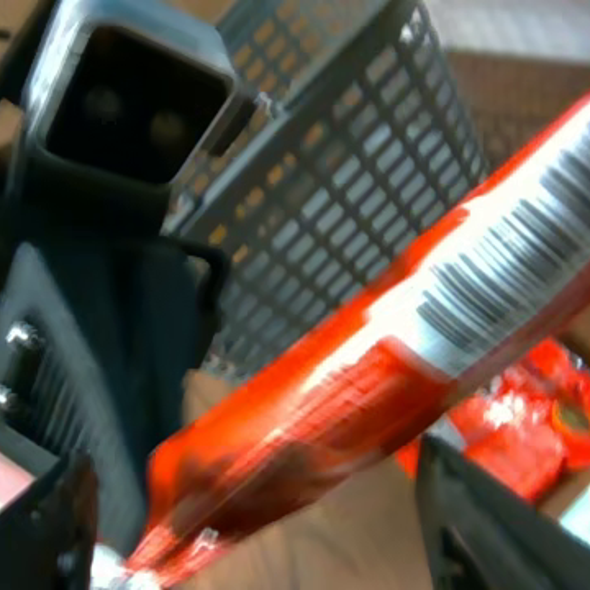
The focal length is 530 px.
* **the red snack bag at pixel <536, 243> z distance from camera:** 6.3cm
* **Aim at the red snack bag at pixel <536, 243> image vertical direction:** up
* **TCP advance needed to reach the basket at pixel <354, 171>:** 37.1cm
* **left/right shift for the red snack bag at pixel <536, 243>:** right: 3.5cm
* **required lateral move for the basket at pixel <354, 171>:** right
